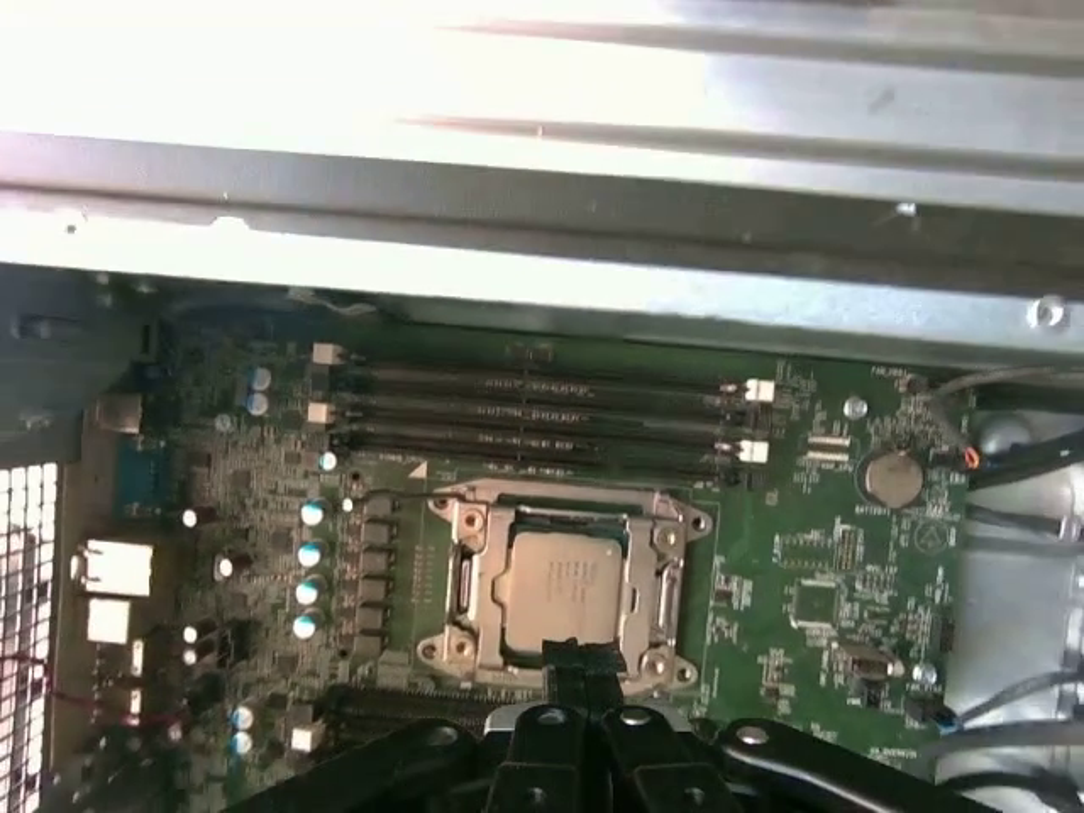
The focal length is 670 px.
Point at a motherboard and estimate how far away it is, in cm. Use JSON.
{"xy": [409, 503], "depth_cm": 25.1}
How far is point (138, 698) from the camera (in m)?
0.240
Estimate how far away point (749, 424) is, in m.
0.232
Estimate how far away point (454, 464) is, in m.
0.250
